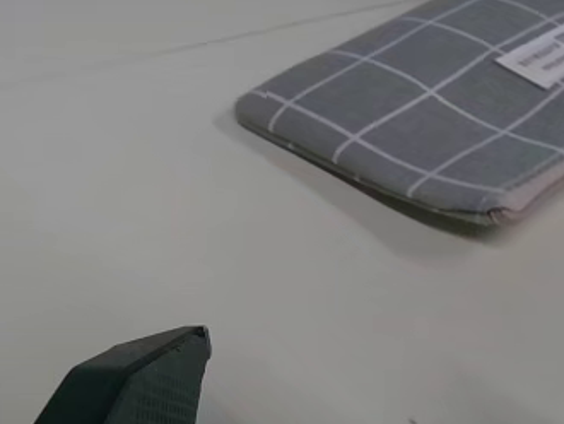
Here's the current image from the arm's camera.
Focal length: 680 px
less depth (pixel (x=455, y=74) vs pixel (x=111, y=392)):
pixel (x=111, y=392)
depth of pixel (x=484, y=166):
22.5 cm
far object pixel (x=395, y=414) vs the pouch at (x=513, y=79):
the pouch at (x=513, y=79)
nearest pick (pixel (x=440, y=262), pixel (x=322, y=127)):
pixel (x=440, y=262)
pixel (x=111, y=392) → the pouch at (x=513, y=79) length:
23.7 cm
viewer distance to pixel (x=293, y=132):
25.7 cm
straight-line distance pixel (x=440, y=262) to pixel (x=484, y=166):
4.2 cm
